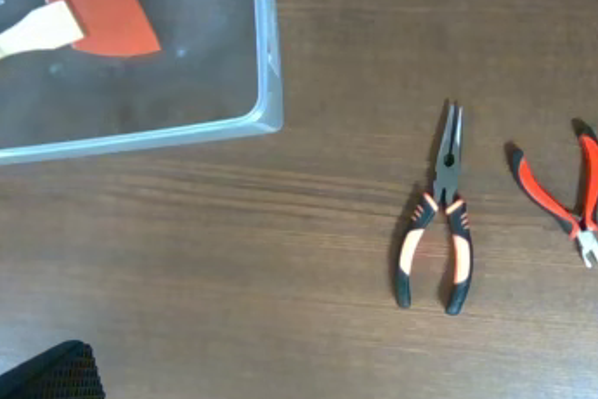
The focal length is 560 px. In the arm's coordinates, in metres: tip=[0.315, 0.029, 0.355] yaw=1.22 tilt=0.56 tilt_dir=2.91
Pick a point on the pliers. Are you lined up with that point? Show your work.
Pliers: pixel (441, 196)
Spot straight below the gripper: (404, 268)
Error right in the picture ≈ 0.029 m
Error up in the picture ≈ 0.057 m
Picture right, in the arm's axes = (cos(yaw), sin(yaw)) = (cos(1.22), sin(1.22)) = (0.344, 0.939)
Picture up, in the arm's axes = (-sin(yaw), cos(yaw)) = (-0.939, 0.344)
Move = error right × picture right + error up × picture up = 0.029 × (0.344, 0.939) + 0.057 × (-0.939, 0.344) = (-0.044, 0.047) m
Goal = tip + move = (0.315, 0.029) + (-0.044, 0.047) = (0.271, 0.076) m
Distance to move = √((-0.044)² + 0.047²) = 0.064 m
Lined up (within 0.02 m)? 0.064 ≥ 0.02, so no
